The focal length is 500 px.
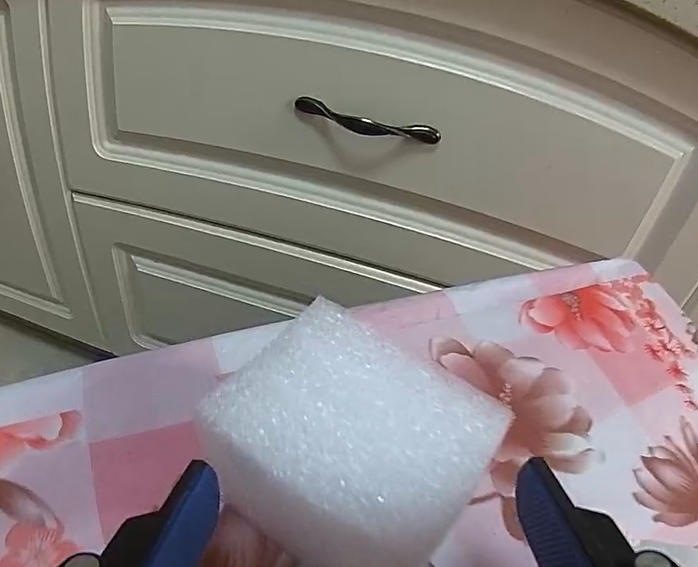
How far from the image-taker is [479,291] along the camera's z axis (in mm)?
249

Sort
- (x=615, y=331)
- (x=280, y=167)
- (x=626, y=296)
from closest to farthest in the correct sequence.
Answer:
(x=615, y=331) → (x=626, y=296) → (x=280, y=167)

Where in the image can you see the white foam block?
(349, 449)

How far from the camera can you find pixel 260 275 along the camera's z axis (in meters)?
0.57

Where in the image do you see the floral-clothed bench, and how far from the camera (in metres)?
[651, 391], 0.216 metres

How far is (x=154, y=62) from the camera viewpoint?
0.43 meters

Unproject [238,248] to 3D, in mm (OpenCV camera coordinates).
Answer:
(-125, -41, 556)

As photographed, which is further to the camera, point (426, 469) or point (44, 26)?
point (44, 26)

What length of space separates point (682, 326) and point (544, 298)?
0.10 m

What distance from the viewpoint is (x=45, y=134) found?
20.22 inches

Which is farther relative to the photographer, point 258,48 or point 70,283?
point 70,283

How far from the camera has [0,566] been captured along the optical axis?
113mm

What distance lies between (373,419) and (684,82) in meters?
0.38

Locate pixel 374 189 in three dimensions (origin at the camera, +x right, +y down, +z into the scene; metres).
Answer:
(0.024, -0.090, 0.468)

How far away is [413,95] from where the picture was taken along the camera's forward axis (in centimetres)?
39.5

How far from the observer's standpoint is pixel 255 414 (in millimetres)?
110

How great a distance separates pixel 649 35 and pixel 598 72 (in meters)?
0.06

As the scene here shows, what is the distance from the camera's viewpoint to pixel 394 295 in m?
0.54

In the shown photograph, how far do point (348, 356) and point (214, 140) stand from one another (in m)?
0.41
